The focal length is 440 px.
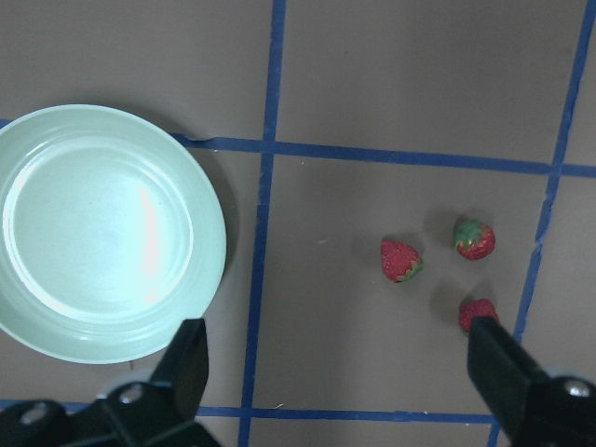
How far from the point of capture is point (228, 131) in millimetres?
333

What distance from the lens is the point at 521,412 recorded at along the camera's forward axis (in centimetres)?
10.6

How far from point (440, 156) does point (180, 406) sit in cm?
29.2

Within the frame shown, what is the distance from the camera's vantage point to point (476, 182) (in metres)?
0.357

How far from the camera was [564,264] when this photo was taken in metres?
0.381

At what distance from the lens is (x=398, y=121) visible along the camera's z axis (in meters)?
0.340

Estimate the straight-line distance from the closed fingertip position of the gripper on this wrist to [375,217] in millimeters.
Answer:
208

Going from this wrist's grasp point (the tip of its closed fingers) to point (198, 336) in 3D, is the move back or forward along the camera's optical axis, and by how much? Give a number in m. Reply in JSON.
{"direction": "back", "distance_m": 0.025}

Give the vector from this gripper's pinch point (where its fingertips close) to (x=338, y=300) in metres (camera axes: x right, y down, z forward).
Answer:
(0.017, 0.028, 0.213)

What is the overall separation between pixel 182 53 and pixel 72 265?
18.6 cm

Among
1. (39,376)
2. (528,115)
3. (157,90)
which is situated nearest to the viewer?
(157,90)

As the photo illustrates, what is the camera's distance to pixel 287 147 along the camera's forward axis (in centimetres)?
33.9

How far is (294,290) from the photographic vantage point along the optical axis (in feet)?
1.204

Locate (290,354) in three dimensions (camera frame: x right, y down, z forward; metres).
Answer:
(-0.013, 0.115, 0.381)

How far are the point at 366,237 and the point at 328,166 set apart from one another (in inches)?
2.65

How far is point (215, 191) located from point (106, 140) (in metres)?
0.087

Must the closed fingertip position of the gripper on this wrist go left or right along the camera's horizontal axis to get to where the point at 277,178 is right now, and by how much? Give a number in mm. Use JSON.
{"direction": "left", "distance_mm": 33}

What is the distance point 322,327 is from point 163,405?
0.944 feet

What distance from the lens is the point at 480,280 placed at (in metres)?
0.378

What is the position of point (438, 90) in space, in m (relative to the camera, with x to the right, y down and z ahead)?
(0.103, -0.102, 0.337)

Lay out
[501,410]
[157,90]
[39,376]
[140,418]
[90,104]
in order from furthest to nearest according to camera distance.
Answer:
[39,376], [157,90], [90,104], [501,410], [140,418]

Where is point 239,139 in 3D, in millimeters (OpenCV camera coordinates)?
(-50, -64, 334)

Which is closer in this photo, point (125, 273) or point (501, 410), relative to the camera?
point (501, 410)

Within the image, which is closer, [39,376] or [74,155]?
[74,155]

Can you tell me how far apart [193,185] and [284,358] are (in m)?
0.170

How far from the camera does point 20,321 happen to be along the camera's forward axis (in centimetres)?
33.5

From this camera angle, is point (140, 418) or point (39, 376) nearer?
point (140, 418)
